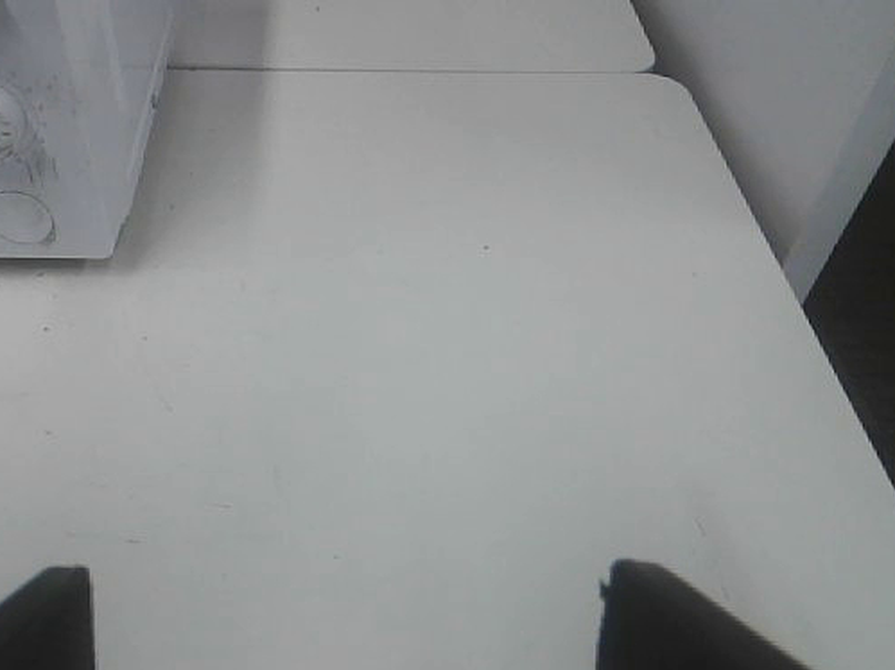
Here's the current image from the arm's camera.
> How far should the hand move laterally to line up with the round button seen at (x=18, y=215)?
For the round button seen at (x=18, y=215): 17.1 centimeters left.
> The round button seen at (x=18, y=215): how far in front of the fingers, along the direction the hand points?
Close to 39.6 centimeters.
